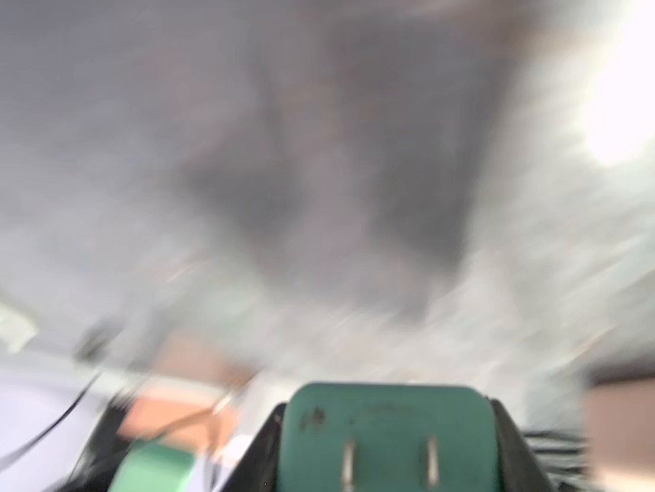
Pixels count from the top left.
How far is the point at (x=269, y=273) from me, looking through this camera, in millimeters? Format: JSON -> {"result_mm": 136}
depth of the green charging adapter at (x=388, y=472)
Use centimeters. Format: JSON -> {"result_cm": 7.1}
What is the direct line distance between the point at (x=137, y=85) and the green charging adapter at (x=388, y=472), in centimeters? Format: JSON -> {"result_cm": 8.3}
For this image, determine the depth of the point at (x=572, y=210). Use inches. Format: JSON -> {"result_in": 2.9}
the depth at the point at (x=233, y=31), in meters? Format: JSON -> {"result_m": 0.066}
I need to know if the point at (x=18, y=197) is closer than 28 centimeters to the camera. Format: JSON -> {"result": true}
